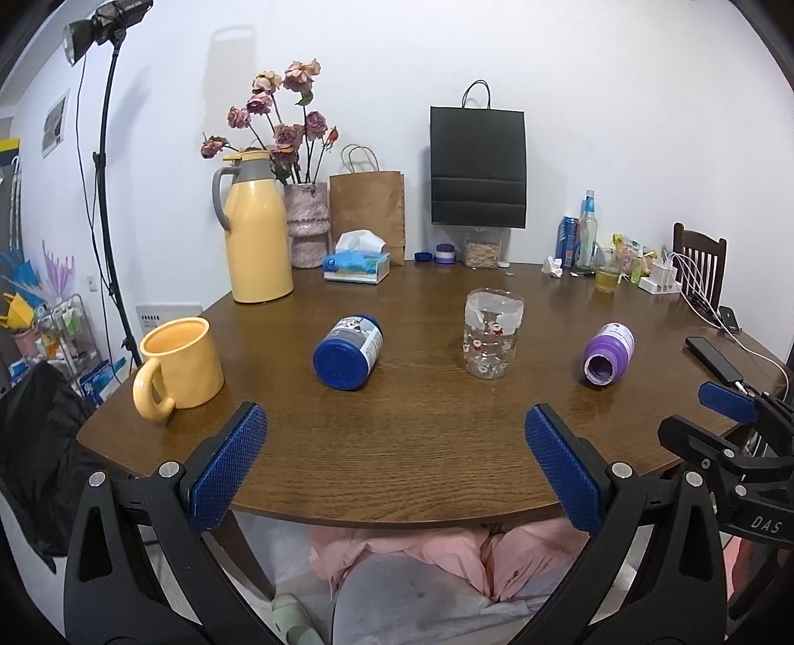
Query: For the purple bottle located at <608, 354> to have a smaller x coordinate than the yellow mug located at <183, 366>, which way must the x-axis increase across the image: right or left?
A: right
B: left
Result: B
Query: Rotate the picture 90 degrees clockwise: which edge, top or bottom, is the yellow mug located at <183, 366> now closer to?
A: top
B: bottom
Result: A
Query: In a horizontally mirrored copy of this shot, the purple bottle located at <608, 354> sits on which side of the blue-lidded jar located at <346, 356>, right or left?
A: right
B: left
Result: B
